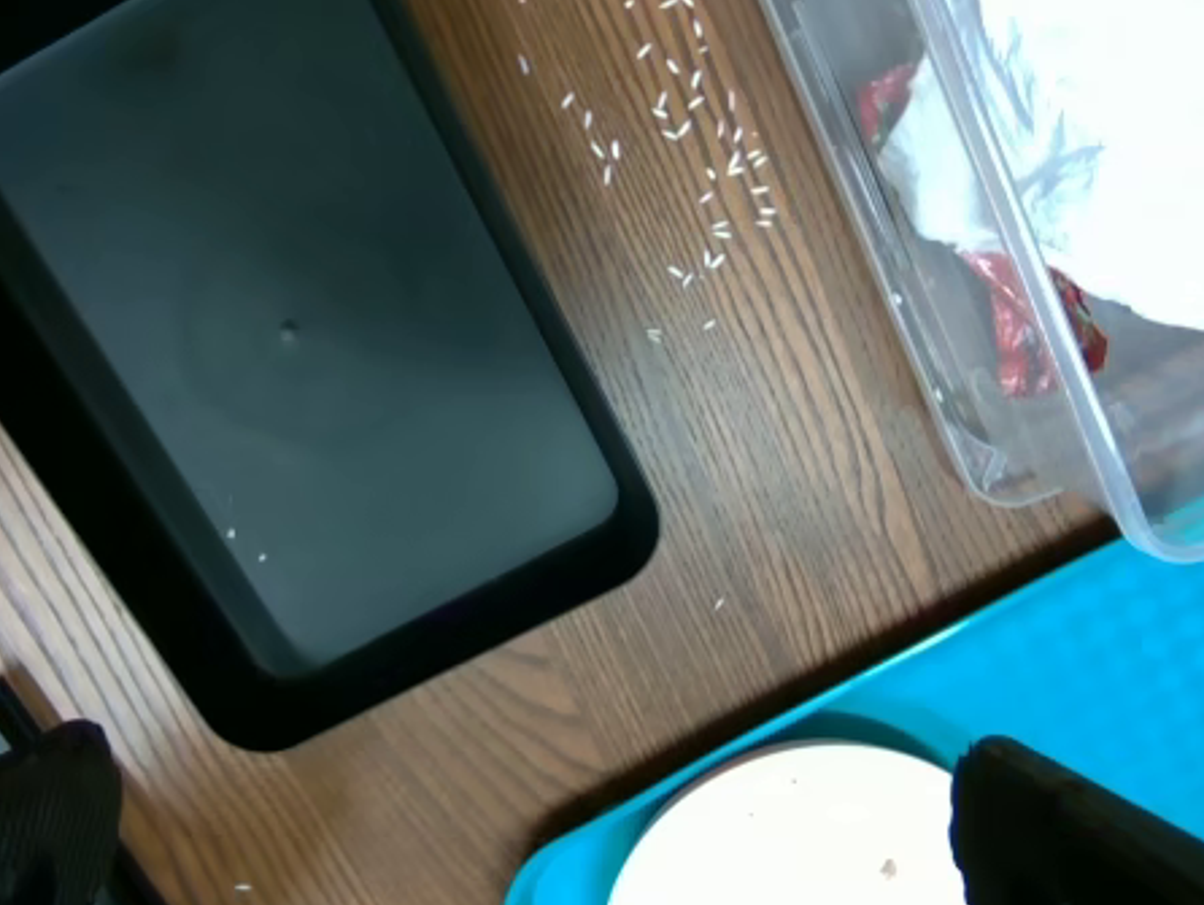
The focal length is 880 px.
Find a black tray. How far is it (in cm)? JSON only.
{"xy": [360, 503], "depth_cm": 34.6}
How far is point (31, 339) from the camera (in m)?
0.325
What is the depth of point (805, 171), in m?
0.326
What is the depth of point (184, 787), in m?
0.373
